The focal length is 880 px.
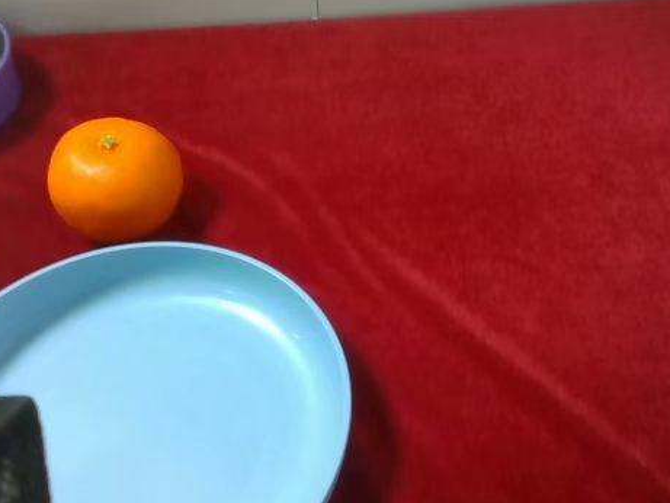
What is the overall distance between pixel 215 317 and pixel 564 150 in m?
0.25

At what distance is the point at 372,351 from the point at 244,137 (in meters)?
0.19

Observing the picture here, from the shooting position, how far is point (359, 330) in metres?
0.47

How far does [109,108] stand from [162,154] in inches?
4.98

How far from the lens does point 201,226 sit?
0.53 metres

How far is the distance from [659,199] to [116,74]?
15.01 inches

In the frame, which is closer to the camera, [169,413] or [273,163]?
[169,413]

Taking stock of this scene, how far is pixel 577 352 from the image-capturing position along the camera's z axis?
1.507 ft

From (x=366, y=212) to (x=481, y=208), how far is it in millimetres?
70

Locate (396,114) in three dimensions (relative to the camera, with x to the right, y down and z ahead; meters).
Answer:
(0.041, -0.093, 0.598)

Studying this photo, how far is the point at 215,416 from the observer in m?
0.44

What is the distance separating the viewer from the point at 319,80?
627 mm

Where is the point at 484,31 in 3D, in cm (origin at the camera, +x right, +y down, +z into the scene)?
(11.3, -16.6, 66.1)

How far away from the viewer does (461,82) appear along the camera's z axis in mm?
620

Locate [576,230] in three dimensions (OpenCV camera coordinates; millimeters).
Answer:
(142, -12, 518)

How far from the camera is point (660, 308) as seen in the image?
0.48 m

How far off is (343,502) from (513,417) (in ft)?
0.31

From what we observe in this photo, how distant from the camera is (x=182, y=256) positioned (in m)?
0.48

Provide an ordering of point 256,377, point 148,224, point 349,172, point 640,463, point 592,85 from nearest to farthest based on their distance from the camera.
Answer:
point 640,463
point 256,377
point 148,224
point 349,172
point 592,85

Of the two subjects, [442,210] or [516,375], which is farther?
[442,210]

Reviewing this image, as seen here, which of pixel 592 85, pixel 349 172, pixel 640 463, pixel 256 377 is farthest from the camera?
pixel 592 85

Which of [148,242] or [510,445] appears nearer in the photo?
[510,445]

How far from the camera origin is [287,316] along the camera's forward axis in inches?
18.15
